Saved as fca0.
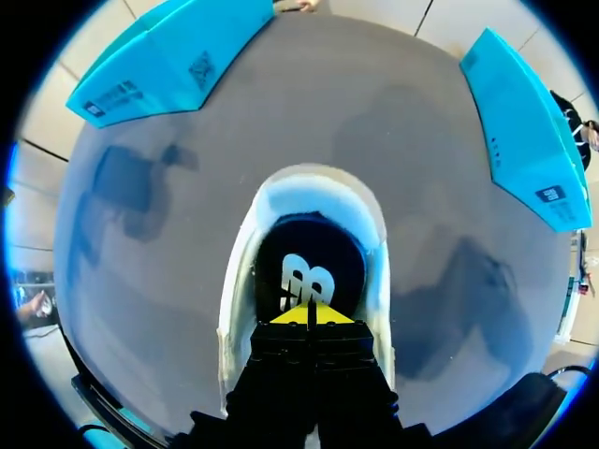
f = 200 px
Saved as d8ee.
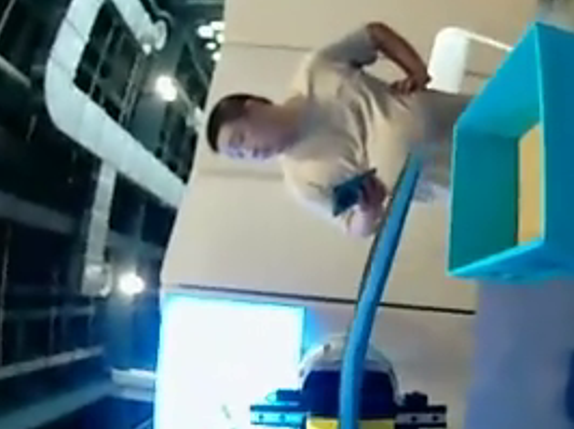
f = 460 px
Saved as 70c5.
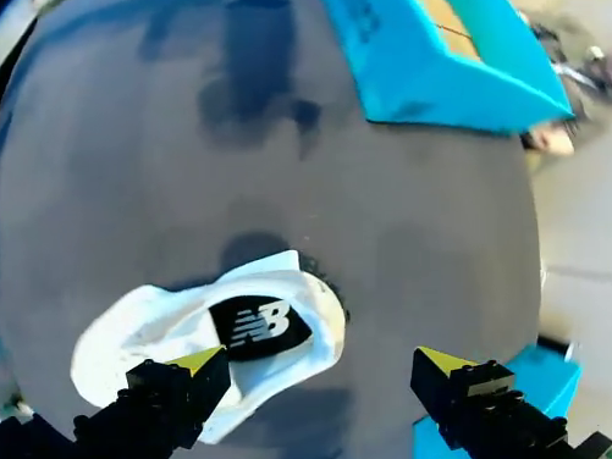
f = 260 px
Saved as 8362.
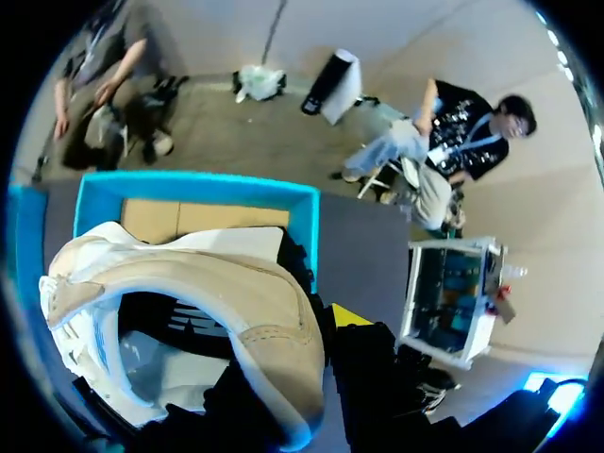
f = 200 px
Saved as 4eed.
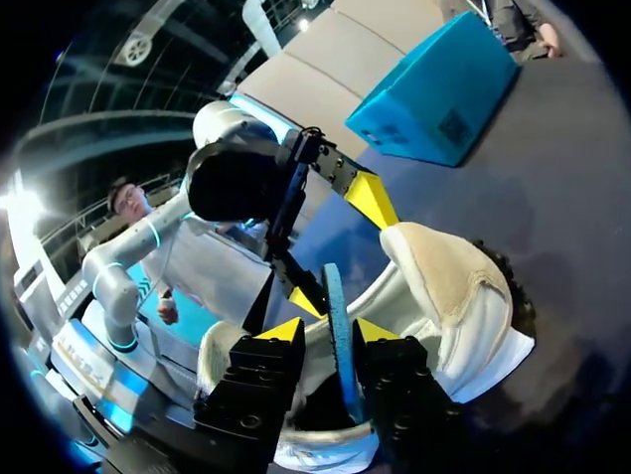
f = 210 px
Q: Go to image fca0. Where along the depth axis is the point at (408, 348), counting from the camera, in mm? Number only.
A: 166
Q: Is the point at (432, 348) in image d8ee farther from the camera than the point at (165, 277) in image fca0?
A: yes
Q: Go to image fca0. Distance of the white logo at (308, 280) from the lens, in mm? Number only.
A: 96
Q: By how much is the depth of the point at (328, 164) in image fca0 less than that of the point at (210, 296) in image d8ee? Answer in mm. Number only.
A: 1839
